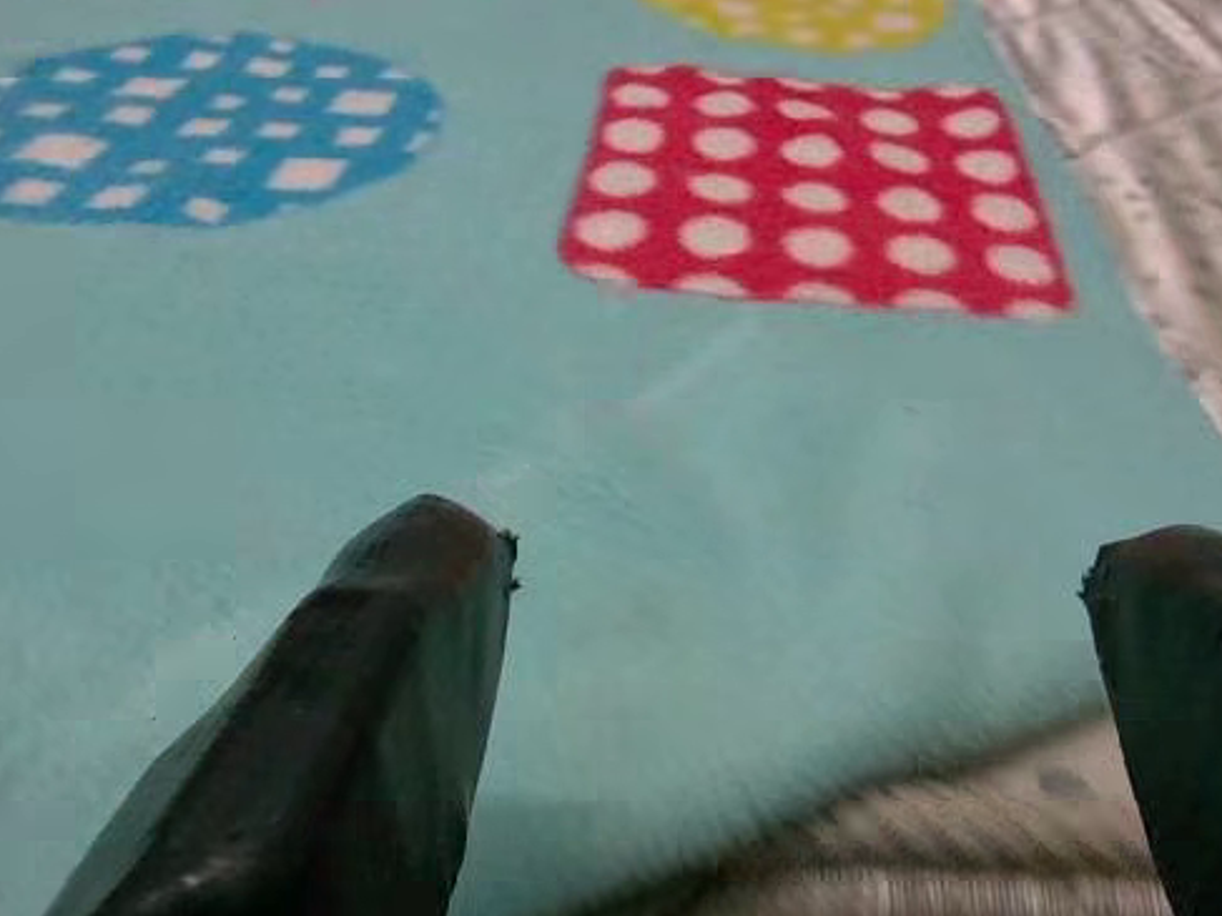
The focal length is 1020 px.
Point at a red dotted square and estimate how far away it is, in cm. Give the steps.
Pixel: (731, 186)
Edge pixels: (583, 173), (1041, 205)
Apparent span = √((1041 - 583)² + (205 - 173)²) = 459 px
Physical span ≈ 13.7 cm
Depth = focal length × physical span / apparent span = 1020 × 13.7 / 459 = 30.4 cm
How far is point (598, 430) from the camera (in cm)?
20.5
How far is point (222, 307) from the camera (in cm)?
22.6
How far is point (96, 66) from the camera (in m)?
0.316
